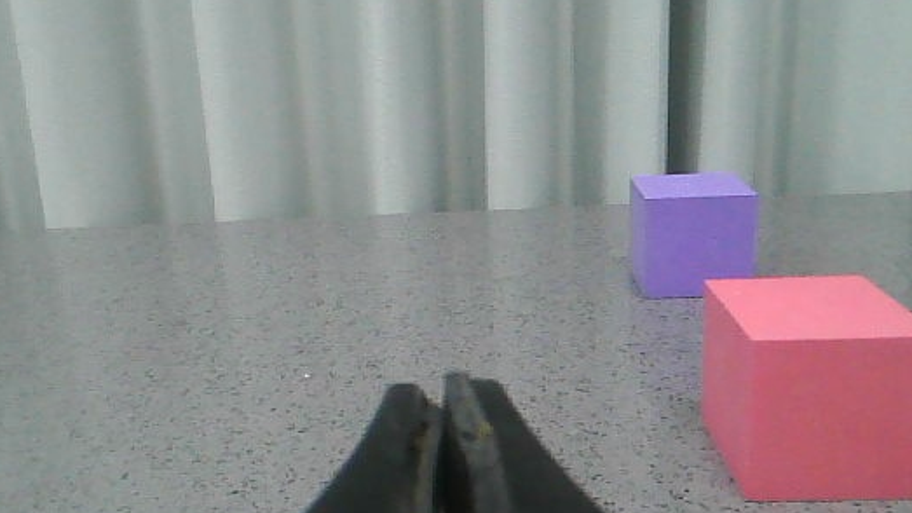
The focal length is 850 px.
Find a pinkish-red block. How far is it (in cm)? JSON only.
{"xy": [822, 384], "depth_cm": 28.4}
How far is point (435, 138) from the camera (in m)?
0.727
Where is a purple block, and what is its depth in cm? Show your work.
Position in the image: (694, 231)
Opposite edges: (632, 235), (757, 235)
Size in the image = 757 − 632 = 125 px
Actual size ≈ 6.8 cm
Distance = focal length × actual size ÷ size in the image = 850 × 6.8 ÷ 125 = 46.2 cm
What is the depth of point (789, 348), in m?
0.282
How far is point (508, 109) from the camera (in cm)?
69.2
